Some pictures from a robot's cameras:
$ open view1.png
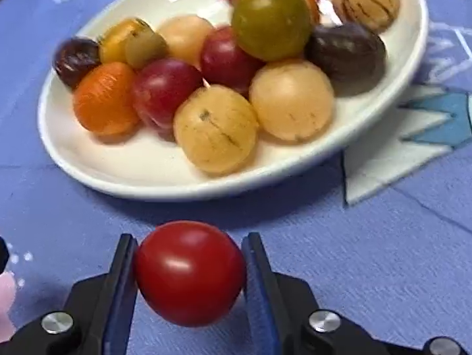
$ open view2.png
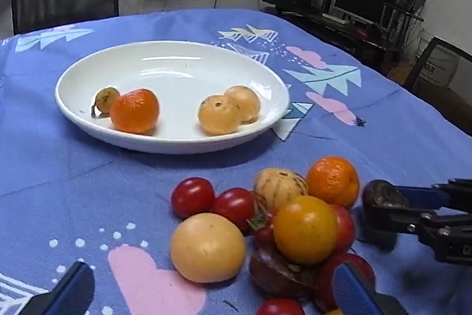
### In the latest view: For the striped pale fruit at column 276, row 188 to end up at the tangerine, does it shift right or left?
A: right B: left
B

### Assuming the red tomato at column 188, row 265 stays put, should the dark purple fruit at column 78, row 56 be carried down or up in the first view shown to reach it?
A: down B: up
A

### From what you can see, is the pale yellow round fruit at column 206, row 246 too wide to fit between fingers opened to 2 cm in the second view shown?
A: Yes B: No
A

